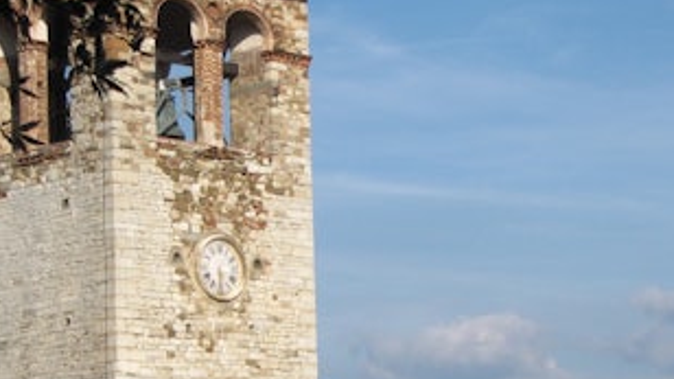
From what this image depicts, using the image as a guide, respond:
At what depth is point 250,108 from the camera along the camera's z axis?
87.1 feet

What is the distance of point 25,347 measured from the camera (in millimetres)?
25214

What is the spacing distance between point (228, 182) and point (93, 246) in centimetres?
206

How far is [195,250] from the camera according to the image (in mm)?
25326

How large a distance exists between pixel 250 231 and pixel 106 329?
254 cm

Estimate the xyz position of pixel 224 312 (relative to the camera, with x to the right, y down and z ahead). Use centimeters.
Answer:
(-136, 148, 2543)

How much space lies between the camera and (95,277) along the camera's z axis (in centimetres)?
2459

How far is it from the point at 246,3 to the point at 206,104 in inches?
55.5

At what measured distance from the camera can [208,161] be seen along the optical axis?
25.7 meters

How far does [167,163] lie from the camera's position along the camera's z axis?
2521cm

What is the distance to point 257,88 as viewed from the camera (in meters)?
26.6

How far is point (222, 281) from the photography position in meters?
25.5

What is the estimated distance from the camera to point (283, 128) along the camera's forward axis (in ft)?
87.1

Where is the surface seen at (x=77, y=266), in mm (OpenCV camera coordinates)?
(-3058, 904, 24821)

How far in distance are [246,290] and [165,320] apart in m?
1.36

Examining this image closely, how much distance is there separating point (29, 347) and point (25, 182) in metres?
2.02

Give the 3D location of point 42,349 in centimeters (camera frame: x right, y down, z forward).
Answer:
(-350, 190, 2499)

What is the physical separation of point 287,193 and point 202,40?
7.39 feet
